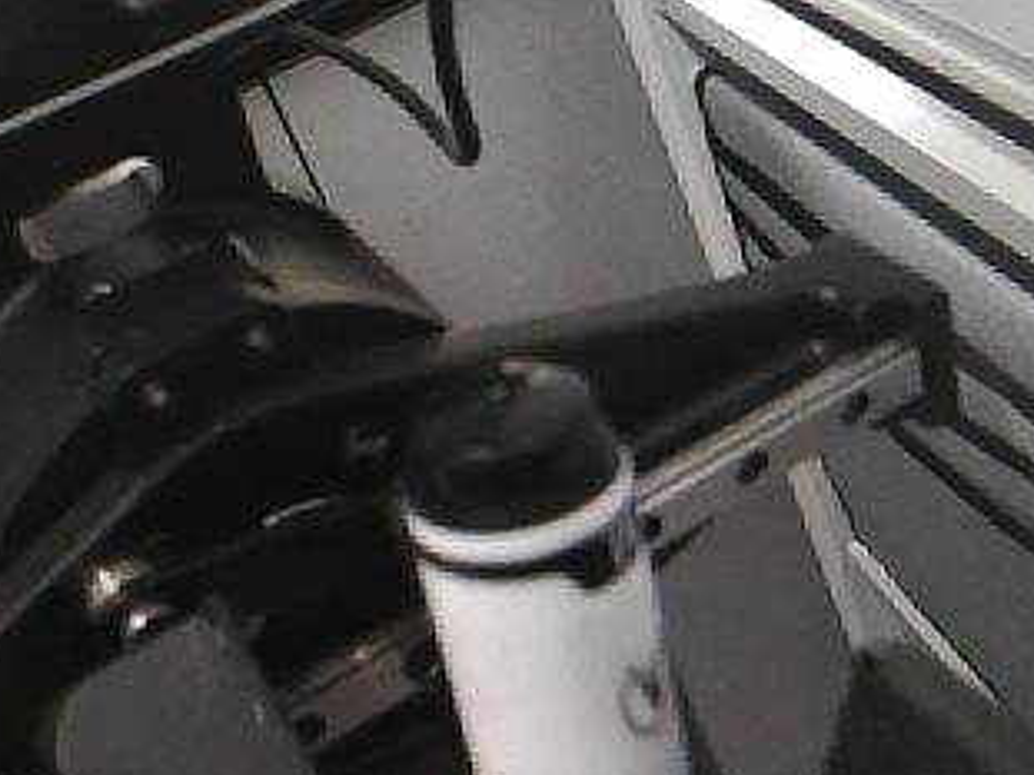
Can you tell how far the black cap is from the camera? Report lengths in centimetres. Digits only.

10.2

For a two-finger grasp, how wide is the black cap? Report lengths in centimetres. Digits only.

1.3

